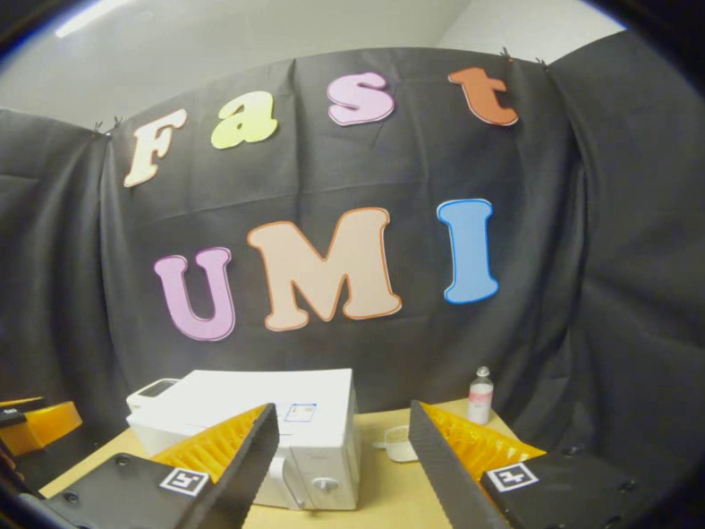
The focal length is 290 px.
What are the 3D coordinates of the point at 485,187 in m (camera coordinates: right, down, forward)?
(0.356, -0.241, 0.690)

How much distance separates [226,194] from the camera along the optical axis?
71.8 cm

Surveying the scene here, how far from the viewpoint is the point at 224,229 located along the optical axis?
2.365 ft

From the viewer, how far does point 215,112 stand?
717mm

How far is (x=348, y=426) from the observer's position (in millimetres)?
403

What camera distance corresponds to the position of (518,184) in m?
0.69

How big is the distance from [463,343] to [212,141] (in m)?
0.98

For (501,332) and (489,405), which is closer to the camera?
(489,405)

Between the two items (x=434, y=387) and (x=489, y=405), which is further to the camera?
(x=434, y=387)

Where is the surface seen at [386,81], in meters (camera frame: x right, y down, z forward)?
(0.104, -0.627, 0.693)

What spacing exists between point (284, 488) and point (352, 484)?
0.12 m

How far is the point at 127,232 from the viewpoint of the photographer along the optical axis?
28.87 inches

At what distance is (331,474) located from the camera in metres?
0.32

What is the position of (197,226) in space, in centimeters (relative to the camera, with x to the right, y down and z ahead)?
(-43.9, -13.3, 72.7)

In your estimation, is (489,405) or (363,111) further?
(363,111)

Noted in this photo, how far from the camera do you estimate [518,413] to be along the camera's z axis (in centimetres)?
73.1

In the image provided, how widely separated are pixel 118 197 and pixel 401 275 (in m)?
0.98

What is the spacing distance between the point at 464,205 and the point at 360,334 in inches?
18.27

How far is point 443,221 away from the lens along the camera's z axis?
0.69 metres

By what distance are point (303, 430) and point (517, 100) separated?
1.14m

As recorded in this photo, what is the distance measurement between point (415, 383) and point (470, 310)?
277 millimetres
